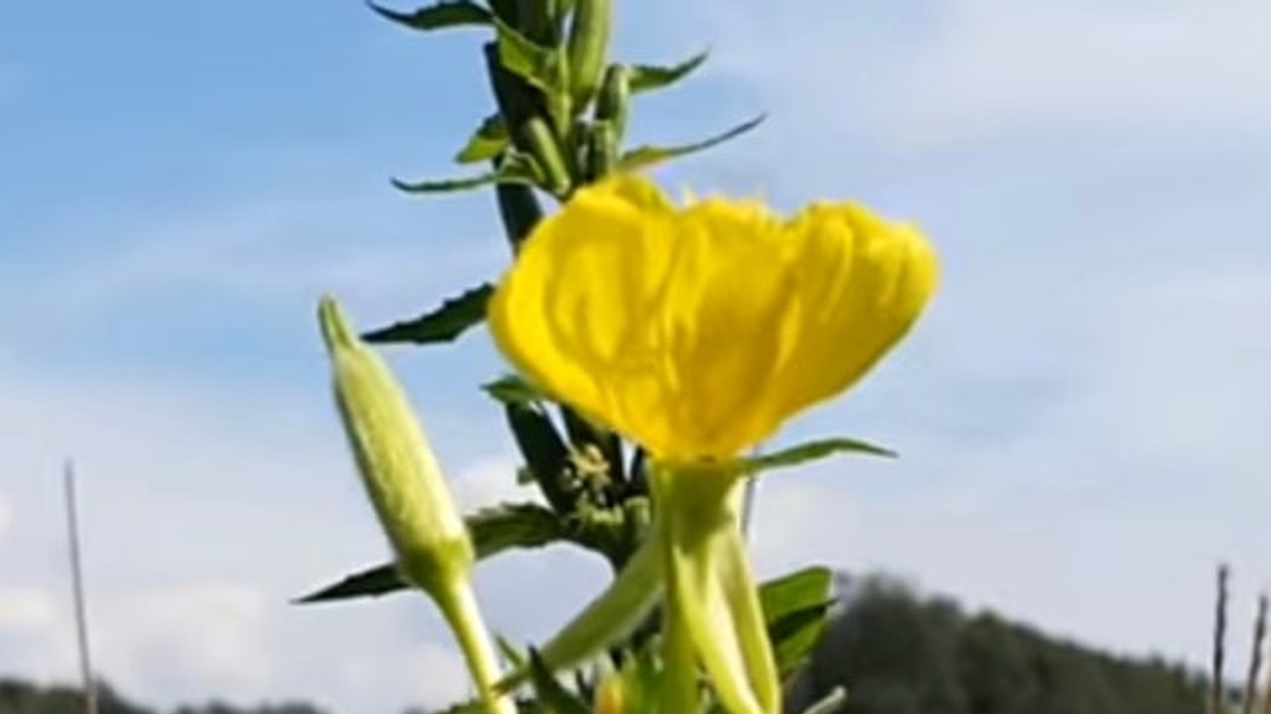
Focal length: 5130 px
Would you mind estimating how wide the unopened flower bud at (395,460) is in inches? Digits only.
0.3
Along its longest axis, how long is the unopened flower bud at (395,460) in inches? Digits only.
1.4
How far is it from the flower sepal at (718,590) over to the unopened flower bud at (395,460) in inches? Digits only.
2.1
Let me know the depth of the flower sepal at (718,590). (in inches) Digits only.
21.6
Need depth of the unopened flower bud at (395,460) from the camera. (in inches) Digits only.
23.0
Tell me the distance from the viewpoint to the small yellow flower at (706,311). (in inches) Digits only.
20.6
